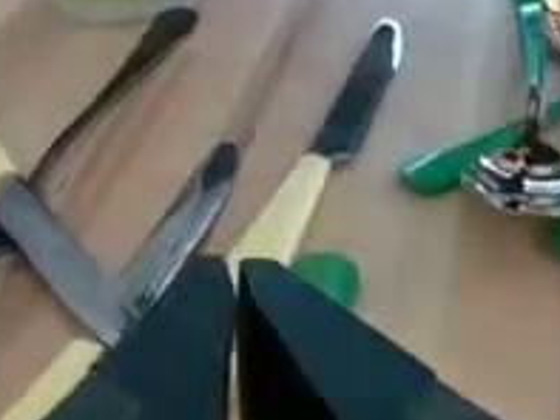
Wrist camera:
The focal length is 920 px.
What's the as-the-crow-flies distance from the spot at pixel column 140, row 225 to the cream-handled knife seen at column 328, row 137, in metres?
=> 0.077 m
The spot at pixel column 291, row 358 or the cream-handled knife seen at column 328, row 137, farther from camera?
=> the cream-handled knife seen at column 328, row 137
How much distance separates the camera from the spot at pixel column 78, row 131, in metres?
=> 0.356 m
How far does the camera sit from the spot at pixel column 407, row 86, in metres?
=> 0.368 m
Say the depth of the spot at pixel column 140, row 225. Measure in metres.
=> 0.311 m
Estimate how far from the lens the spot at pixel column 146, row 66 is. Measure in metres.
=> 0.390 m
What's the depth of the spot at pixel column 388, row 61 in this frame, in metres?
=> 0.381 m
